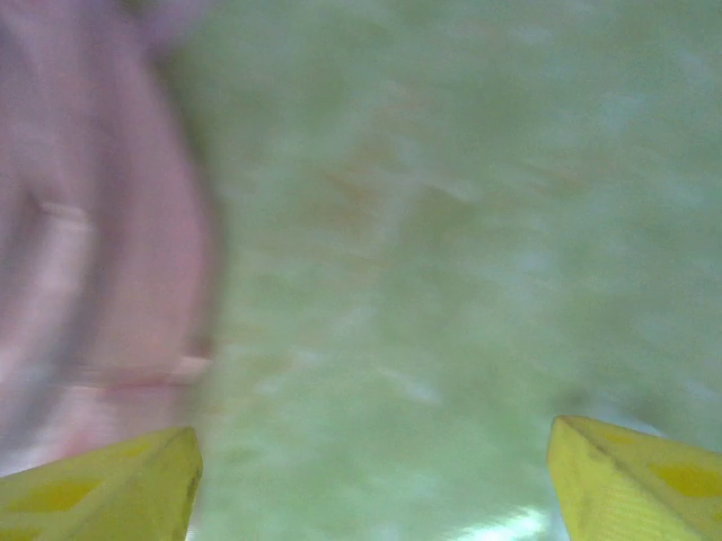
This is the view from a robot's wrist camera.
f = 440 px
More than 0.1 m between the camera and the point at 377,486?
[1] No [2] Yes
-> [2]
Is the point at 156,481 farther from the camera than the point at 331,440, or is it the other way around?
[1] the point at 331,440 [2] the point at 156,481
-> [1]
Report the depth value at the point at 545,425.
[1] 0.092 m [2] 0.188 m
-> [2]
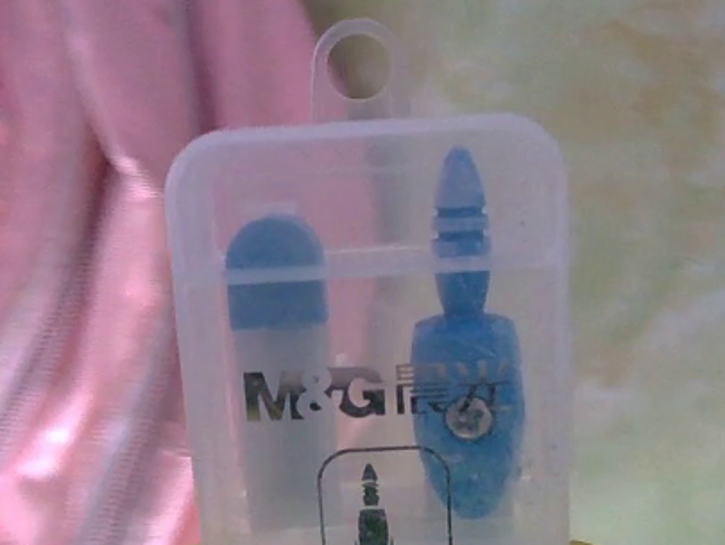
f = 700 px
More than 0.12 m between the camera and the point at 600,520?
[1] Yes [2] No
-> [1]
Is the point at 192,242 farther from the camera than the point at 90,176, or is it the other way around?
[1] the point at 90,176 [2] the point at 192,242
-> [1]
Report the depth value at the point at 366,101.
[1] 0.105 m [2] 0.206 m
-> [2]
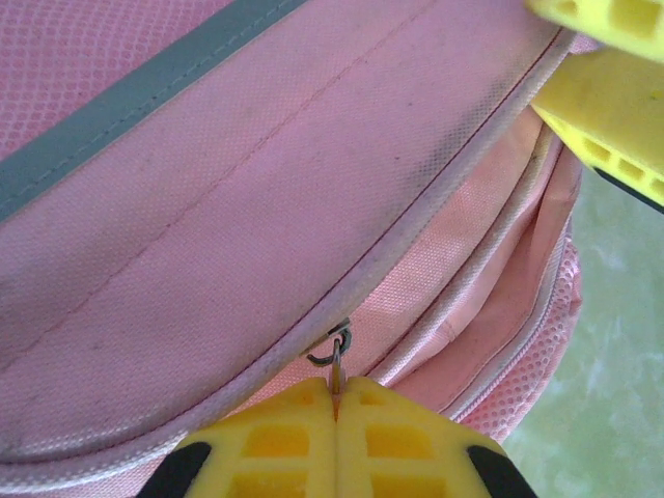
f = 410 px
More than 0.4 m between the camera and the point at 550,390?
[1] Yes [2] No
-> [2]
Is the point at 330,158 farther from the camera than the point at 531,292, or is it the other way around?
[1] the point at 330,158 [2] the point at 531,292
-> [2]
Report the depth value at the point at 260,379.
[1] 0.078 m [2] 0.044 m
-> [1]
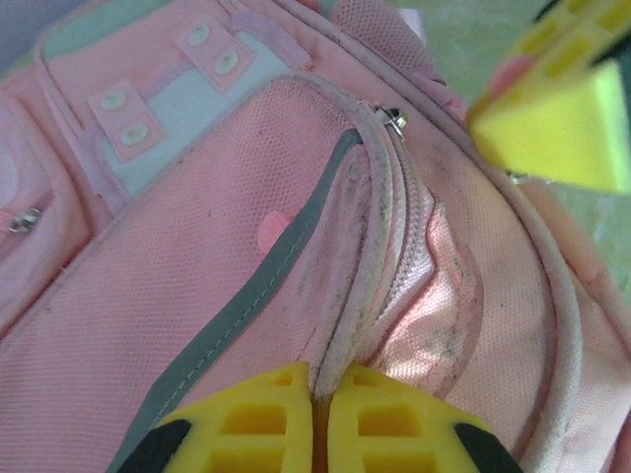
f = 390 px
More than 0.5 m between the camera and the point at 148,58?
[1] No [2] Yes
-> [1]
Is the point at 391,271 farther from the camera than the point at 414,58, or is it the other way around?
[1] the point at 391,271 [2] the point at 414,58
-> [2]
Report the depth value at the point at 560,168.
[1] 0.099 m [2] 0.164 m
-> [1]
